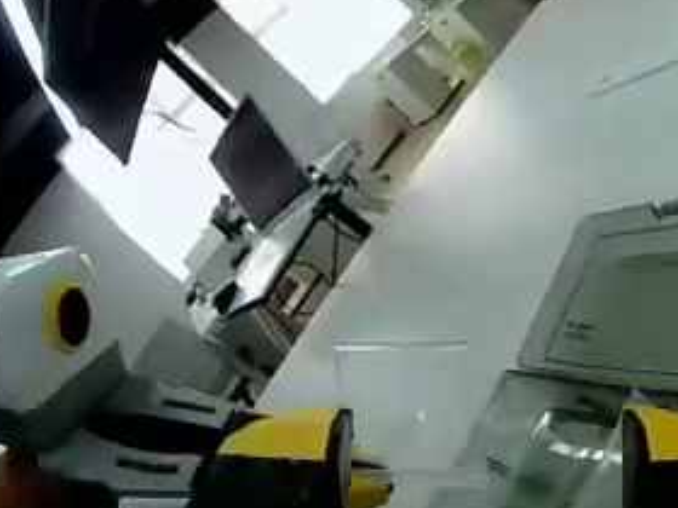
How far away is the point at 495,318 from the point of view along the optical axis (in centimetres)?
43.5

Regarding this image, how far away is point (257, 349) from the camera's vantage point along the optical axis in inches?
105.52

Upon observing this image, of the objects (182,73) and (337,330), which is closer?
(337,330)

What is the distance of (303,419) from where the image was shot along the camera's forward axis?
102mm

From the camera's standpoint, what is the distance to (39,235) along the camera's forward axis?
13.748 ft

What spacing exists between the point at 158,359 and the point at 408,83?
3351 mm

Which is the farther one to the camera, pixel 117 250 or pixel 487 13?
pixel 117 250

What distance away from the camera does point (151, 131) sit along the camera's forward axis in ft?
14.275

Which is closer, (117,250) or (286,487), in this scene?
(286,487)

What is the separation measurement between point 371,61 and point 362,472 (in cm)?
518.8

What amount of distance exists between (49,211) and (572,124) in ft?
15.558

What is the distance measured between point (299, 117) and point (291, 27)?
3.123 ft

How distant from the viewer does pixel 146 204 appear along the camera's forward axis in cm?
436.6

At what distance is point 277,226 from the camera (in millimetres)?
1181

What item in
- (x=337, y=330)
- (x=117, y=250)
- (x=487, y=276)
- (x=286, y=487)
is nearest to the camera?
(x=286, y=487)

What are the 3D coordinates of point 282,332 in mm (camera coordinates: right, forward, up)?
(-257, 2229, -345)

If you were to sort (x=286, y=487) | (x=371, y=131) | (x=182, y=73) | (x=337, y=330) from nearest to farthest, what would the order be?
(x=286, y=487), (x=337, y=330), (x=182, y=73), (x=371, y=131)

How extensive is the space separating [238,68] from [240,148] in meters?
3.982

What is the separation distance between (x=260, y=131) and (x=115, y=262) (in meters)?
3.856

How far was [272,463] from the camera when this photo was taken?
8.4cm

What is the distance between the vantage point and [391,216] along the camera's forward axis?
3.045 feet

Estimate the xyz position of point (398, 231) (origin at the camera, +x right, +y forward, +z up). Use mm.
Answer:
(98, 835, 38)

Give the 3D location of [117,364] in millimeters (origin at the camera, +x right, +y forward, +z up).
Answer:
(-102, 214, -51)
